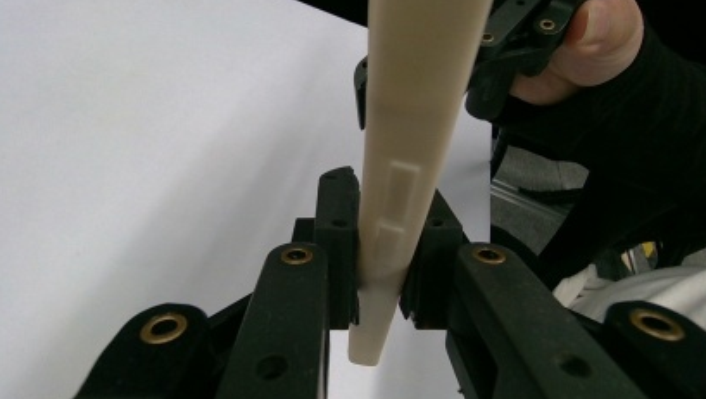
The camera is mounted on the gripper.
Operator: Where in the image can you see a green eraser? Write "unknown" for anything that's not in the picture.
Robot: unknown
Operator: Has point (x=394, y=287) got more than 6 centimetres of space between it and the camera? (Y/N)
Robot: Y
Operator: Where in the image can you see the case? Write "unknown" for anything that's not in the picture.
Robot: (x=415, y=123)
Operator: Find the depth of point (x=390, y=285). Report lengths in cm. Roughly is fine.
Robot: Roughly 9 centimetres
